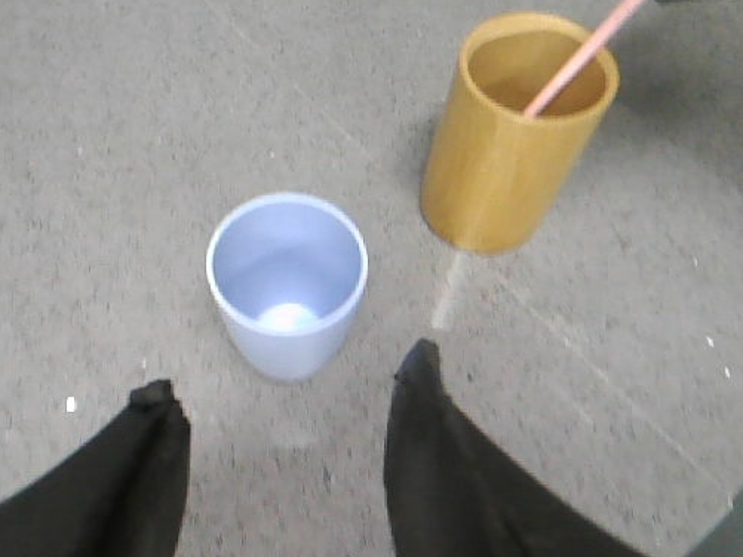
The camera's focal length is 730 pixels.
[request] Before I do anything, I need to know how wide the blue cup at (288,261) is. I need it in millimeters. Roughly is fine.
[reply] 74
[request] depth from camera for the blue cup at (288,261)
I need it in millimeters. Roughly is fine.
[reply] 413
